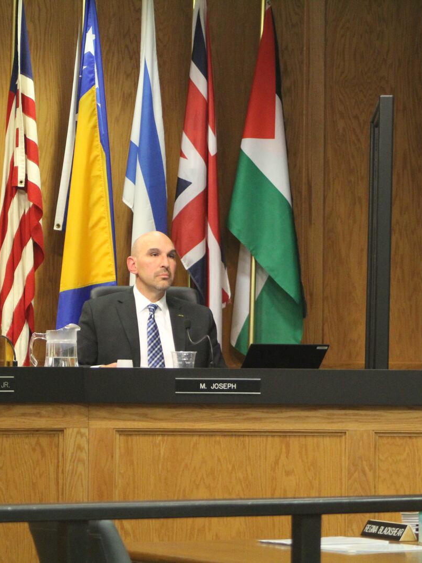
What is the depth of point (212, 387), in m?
6.425
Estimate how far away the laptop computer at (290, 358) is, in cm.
687.3
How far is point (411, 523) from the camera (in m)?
4.759
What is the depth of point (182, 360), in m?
7.110
